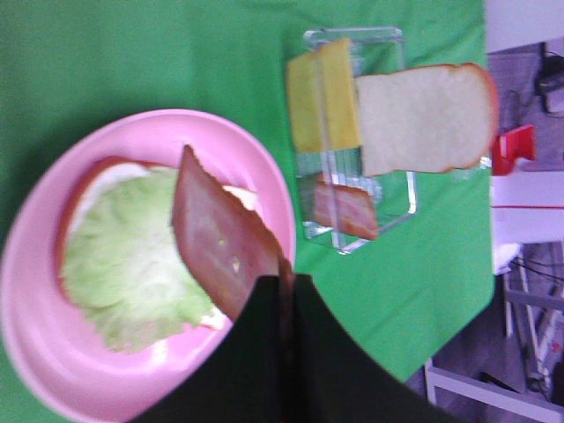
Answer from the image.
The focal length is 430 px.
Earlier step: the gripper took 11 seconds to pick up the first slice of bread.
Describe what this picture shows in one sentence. A gripper holds a brown slice over a pink plate with bread and lettuce on it, next to a clear holder with more sandwich ingredients on a green surface.
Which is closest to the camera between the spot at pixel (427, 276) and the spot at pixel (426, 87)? The spot at pixel (426, 87)
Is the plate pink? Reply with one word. Yes
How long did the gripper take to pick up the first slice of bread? It took 11 seconds.
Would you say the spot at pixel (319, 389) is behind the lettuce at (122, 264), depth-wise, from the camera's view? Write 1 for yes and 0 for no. 0
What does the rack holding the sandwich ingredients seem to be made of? It seems to be made of clear plastic.
